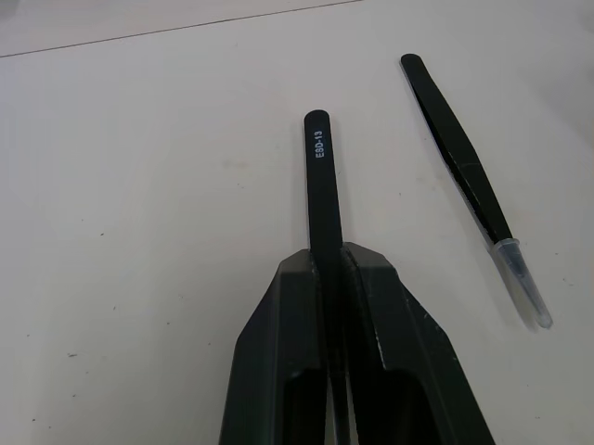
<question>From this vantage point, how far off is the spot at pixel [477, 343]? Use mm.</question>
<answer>Its depth is about 90 mm.</answer>
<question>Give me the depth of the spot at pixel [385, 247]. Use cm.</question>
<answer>10.6 cm, roughly.</answer>
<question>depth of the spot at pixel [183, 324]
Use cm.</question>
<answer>9.6 cm from the camera.</answer>
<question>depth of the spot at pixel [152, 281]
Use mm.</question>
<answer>That's 103 mm.</answer>
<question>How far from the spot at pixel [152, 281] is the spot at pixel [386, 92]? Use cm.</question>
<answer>Best guess: 10.9 cm.</answer>
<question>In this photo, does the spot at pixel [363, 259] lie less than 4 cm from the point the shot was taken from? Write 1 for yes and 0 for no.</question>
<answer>0</answer>
